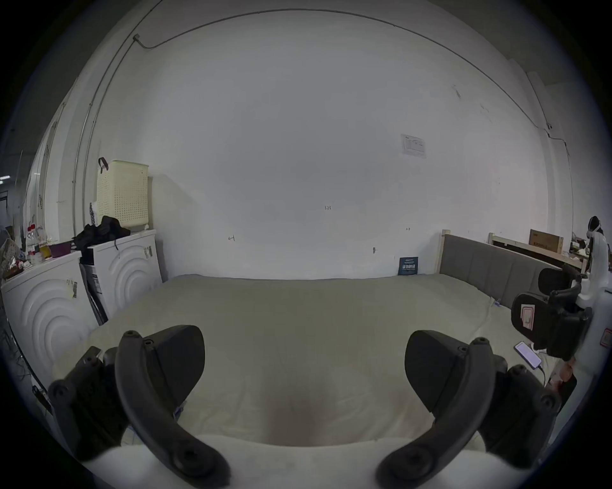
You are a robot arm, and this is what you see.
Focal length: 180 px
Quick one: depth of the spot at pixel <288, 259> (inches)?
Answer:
47.7 inches
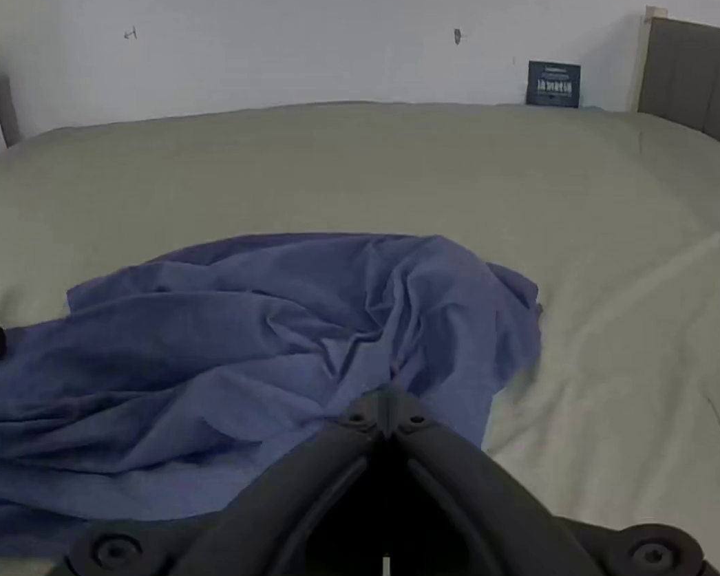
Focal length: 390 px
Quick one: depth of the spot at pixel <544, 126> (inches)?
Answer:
29.7 inches
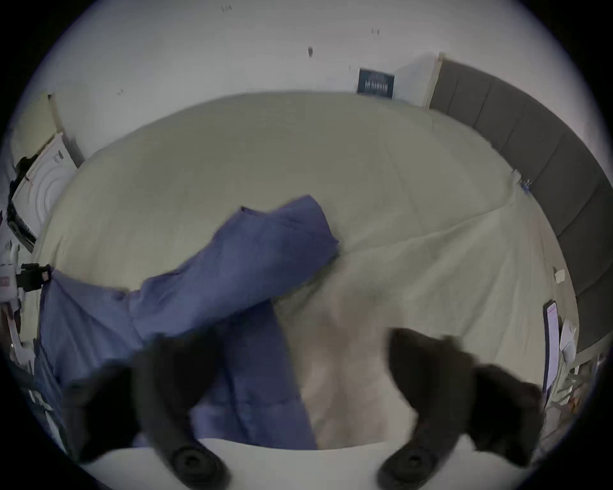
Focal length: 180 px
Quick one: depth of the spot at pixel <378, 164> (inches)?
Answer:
8.4 inches
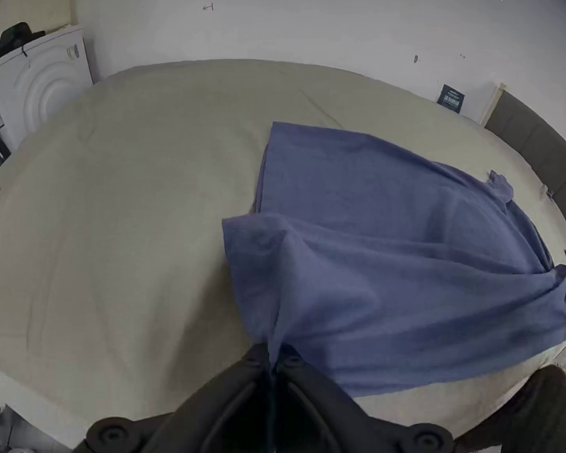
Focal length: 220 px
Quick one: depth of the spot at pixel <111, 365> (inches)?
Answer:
4.4 inches
